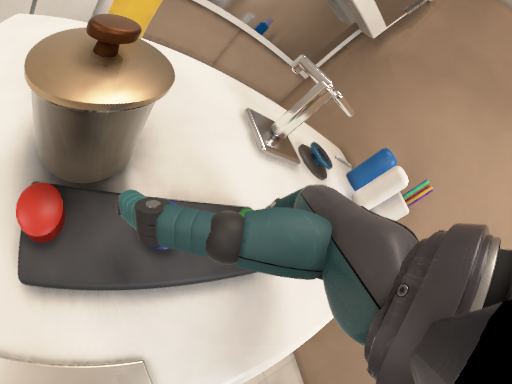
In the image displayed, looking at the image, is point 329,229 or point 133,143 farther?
point 133,143

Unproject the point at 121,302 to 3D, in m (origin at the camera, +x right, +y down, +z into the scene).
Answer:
(-0.103, 0.085, 0.109)

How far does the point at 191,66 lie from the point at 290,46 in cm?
89.7

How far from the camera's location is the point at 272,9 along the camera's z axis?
0.719 meters

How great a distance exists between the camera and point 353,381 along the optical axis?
684 mm

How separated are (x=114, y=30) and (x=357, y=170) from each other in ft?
2.766

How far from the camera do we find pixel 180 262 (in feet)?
0.475

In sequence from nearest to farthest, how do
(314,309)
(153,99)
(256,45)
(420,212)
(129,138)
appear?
1. (153,99)
2. (129,138)
3. (314,309)
4. (420,212)
5. (256,45)

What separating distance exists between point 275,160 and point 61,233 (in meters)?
0.366

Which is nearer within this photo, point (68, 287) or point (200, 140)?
point (68, 287)

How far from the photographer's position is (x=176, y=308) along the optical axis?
137 millimetres

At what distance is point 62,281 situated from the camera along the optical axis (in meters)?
0.073

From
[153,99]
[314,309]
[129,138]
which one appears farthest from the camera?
[314,309]

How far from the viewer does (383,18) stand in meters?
0.636

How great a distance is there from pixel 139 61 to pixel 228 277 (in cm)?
20.2

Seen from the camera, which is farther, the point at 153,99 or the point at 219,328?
the point at 219,328

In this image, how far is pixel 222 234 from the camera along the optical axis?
0.230ft

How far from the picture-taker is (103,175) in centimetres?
14.0

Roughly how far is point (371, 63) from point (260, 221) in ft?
4.422

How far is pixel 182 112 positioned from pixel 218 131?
0.069 meters

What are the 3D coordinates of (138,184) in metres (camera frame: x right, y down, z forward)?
(-0.118, -0.007, 0.173)

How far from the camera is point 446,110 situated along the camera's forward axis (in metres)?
0.583

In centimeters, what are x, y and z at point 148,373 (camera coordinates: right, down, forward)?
(-8.0, 13.5, 8.5)
